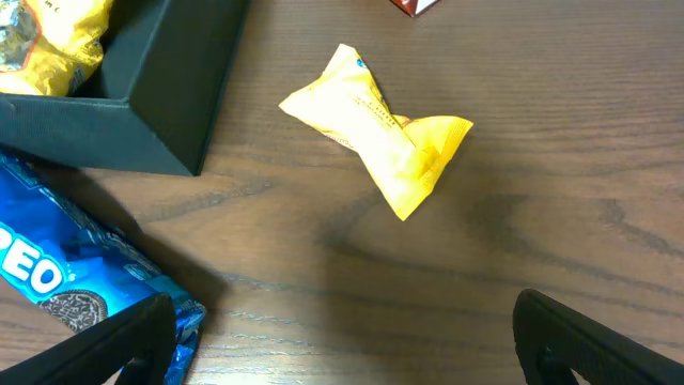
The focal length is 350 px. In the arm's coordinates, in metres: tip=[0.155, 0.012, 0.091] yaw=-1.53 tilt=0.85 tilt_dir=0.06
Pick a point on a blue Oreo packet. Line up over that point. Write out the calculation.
Blue Oreo packet: at (67, 258)
Spot straight below the gripper: (343, 332)
Offset right in the picture ~ -0.134 m
Offset up in the picture ~ 0.030 m
Picture right, in the arm's axes = (cos(yaw), sin(yaw)) = (cos(-1.53), sin(-1.53)) = (0.041, -0.999)
Picture up, in the arm's axes = (-sin(yaw), cos(yaw)) = (0.999, 0.041)
Move = offset right * picture right + offset up * picture up = -0.134 * (0.041, -0.999) + 0.030 * (0.999, 0.041) = (0.024, 0.135) m
Goal = tip + move = (0.155, 0.012) + (0.024, 0.135) = (0.179, 0.147) m
Distance to move = sqrt(0.024**2 + 0.135**2) = 0.137 m
Lined up to begin with (within 0.02 m)? 0.137 >= 0.02, so no
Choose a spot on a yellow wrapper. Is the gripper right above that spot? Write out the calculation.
Yellow wrapper: at (404, 148)
Spot straight below the gripper: (343, 332)
Offset right in the picture ~ 0.034 m
Offset up in the picture ~ 0.091 m
Picture right, in the arm's axes = (cos(yaw), sin(yaw)) = (cos(-1.53), sin(-1.53)) = (0.041, -0.999)
Picture up, in the arm's axes = (-sin(yaw), cos(yaw)) = (0.999, 0.041)
Move = offset right * picture right + offset up * picture up = 0.034 * (0.041, -0.999) + 0.091 * (0.999, 0.041) = (0.092, -0.030) m
Goal = tip + move = (0.155, 0.012) + (0.092, -0.030) = (0.247, -0.018) m
Distance to move = sqrt(0.092**2 + (-0.030)**2) = 0.097 m
Lined up (within 0.02 m)? 0.097 >= 0.02, so no
